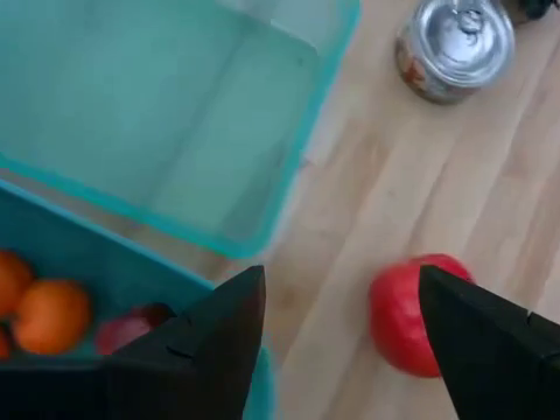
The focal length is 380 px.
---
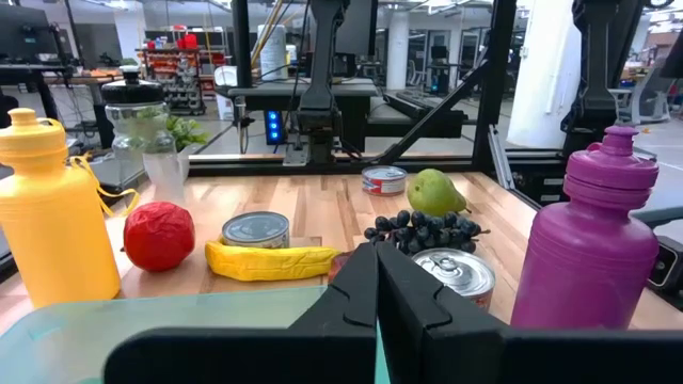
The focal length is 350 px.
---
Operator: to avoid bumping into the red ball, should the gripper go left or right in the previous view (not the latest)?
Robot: left
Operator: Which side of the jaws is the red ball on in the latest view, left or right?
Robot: left
